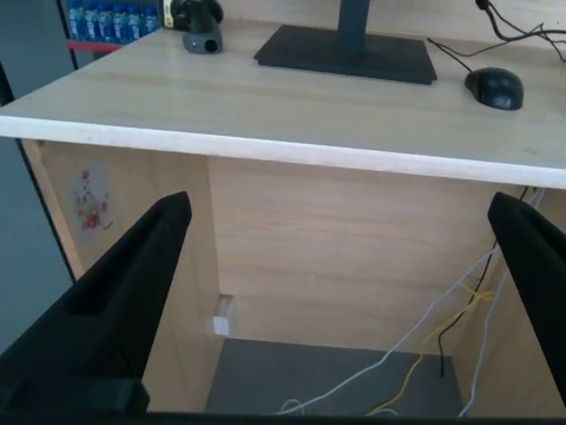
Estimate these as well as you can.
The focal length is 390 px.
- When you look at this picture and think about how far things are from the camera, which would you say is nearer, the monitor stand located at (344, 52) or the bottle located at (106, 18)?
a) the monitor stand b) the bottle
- a)
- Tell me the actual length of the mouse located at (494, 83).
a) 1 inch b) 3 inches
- b)
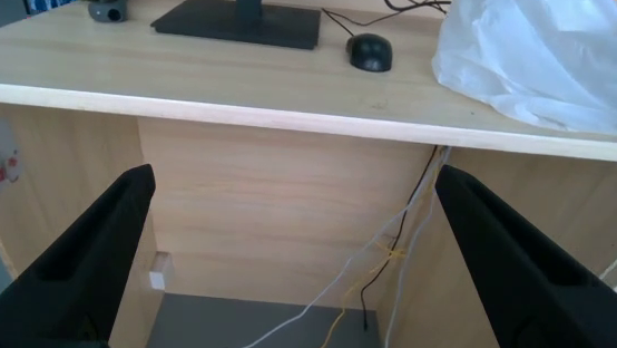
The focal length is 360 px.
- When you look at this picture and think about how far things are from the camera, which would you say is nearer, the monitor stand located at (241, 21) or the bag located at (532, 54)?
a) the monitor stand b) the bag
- b)
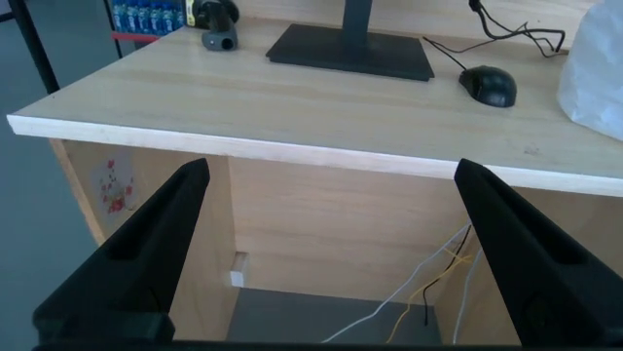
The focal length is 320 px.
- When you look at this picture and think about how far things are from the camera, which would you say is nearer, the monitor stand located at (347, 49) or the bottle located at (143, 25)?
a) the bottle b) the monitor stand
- b)
